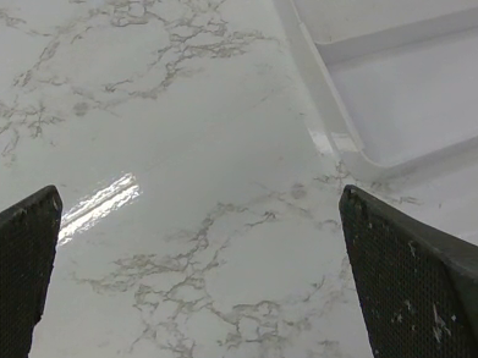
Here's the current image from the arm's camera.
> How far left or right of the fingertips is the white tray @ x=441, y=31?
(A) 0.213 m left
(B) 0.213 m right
(B) 0.213 m right
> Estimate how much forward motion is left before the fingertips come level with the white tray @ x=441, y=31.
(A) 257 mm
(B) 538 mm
(A) 257 mm
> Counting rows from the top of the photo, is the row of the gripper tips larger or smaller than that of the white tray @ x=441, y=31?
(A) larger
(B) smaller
(A) larger
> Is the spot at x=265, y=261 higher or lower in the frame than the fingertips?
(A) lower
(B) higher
(A) lower
